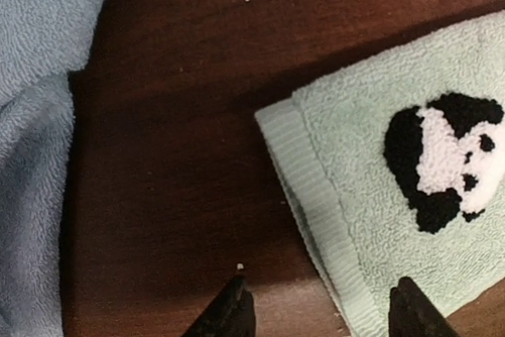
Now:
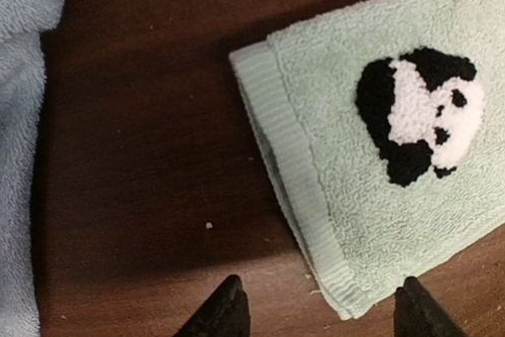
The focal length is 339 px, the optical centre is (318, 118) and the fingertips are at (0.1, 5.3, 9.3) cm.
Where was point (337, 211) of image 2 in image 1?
[367, 261]
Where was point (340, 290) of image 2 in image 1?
[370, 334]
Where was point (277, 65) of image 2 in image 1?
[304, 124]
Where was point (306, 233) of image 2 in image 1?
[338, 284]
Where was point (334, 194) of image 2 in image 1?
[364, 245]
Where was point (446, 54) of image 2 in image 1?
[473, 98]
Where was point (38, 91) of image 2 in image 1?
[67, 131]
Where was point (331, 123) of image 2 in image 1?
[359, 176]
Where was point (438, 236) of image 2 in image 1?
[467, 277]
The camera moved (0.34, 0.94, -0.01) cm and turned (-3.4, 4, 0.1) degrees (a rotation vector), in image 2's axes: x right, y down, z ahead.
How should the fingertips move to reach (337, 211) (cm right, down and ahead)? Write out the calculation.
Match in image 1: (367, 261)
Lens distortion: too large to triangulate
Depth ≈ 13.1 cm
Right of the camera = (x − centre x) × depth / focal length = (337 − 318) × 13.1 / 339 = 0.7 cm
Down from the camera = (y − centre y) × depth / focal length = (211 − 118) × 13.1 / 339 = 3.6 cm
From the fingertips = (right, down, depth) − fingertips = (0.7, 3.6, 13.1) − (0.1, 5.3, 9.3) = (0.6, -1.7, 3.8) cm
Between the fingers? no
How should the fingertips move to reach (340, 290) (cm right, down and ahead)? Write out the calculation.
Match in image 1: (370, 334)
Lens distortion: too large to triangulate
Depth ≈ 13.3 cm
Right of the camera ≈ 1.0 cm
Down from the camera ≈ 7.4 cm
From the fingertips = (right, down, depth) − fingertips = (1.0, 7.4, 13.3) − (0.1, 5.3, 9.3) = (0.9, 2.1, 4.0) cm
Between the fingers? no
